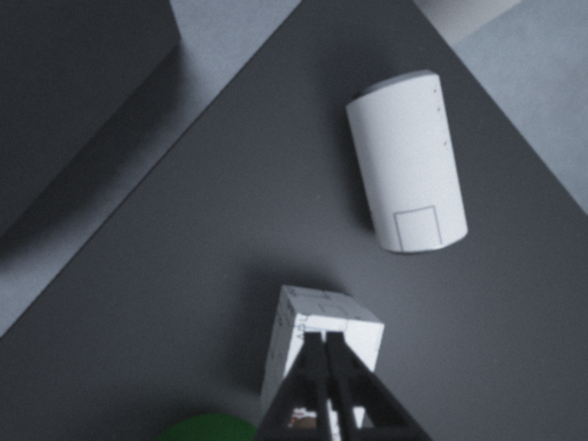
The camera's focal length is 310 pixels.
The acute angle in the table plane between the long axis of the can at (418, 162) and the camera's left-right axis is 74 deg.
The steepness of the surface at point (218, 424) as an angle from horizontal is 80 deg.
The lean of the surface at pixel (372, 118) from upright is 33 deg.
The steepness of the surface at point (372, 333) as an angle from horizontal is 0 deg.
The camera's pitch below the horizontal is 77 deg.
